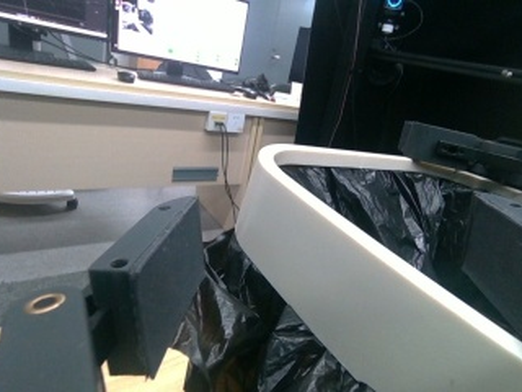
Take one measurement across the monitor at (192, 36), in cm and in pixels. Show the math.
Real span ~ 63.6 cm
Opposite edges: (111, 36), (243, 36)
Span in pixels = 243 - 111 = 132 px
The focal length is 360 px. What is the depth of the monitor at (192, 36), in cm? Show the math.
Depth = focal length * real span / span in pixels = 360 * 63.6 / 132 = 173.5 cm
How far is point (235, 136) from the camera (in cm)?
164.3
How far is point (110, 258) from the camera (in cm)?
6.9
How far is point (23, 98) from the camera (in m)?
1.150
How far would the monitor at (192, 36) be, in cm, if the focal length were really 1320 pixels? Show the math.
Depth = focal length * real span / span in pixels = 1320 * 63.6 / 132 = 636.0 cm
